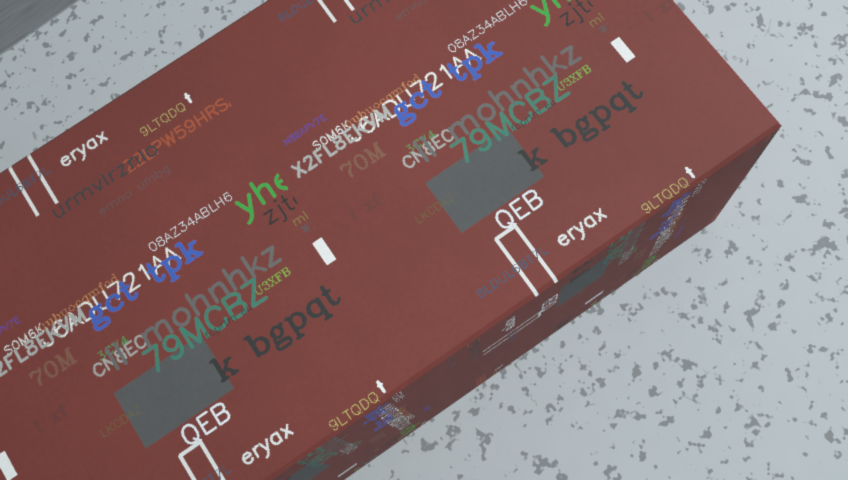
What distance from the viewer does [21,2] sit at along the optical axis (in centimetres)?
124.4

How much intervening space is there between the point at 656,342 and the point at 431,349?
0.275 ft

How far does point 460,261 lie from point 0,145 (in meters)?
0.153

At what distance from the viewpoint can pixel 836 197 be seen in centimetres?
25.2

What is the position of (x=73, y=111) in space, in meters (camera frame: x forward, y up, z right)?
(0.275, 0.035, -0.096)

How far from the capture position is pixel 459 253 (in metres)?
0.188

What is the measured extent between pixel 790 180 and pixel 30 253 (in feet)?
0.592

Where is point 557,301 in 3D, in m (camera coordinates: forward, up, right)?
(0.207, -0.013, 0.028)

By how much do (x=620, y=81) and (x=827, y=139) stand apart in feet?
0.295

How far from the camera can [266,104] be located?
0.653 feet

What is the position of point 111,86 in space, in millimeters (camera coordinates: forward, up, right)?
(276, 42, -86)

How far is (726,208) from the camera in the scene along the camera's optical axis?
25.3cm

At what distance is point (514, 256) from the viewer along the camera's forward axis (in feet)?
0.612

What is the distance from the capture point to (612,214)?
0.187 metres

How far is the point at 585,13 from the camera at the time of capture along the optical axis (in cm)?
19.9

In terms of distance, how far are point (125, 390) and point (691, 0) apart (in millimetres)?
178

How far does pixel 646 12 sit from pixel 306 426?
0.104m

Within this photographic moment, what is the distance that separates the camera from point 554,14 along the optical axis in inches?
7.84
